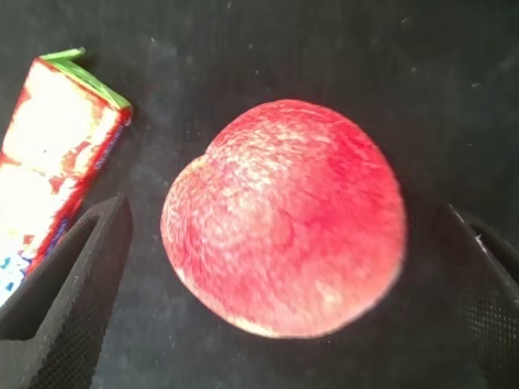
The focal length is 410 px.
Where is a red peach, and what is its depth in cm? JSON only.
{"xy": [284, 218], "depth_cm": 9.1}
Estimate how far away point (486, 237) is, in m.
0.108
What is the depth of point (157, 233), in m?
0.163
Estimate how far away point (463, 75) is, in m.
0.137
